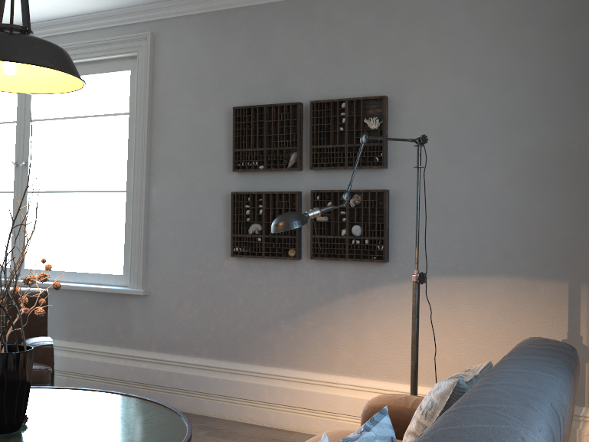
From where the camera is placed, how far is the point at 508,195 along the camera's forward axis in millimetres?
3658

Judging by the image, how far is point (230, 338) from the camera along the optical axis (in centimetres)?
434

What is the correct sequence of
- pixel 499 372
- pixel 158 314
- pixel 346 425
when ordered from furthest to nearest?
1. pixel 158 314
2. pixel 346 425
3. pixel 499 372

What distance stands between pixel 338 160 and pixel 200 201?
1.02m

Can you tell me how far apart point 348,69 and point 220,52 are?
927 millimetres

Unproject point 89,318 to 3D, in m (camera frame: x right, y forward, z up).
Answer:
(-1.48, 4.85, -0.70)

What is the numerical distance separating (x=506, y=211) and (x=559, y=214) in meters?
0.26

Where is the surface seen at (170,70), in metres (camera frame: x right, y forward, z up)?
(-0.85, 4.62, 1.03)

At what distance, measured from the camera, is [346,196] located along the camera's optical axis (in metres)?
2.88

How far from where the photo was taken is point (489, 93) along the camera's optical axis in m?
3.72

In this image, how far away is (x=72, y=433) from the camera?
2226 millimetres

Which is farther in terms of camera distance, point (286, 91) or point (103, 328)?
point (103, 328)

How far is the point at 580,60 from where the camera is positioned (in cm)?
353

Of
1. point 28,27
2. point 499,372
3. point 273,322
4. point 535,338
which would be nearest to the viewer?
point 499,372

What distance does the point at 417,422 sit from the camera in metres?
2.13

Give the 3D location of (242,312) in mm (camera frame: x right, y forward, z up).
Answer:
(-332, 4315, -585)

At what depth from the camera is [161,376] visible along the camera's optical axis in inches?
178

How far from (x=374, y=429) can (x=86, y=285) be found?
362 cm

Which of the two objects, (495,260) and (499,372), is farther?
(495,260)

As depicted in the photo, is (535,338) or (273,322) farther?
(273,322)

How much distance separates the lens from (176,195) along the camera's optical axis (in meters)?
4.56

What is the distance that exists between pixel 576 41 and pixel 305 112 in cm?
154

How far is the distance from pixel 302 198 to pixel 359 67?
33.7 inches
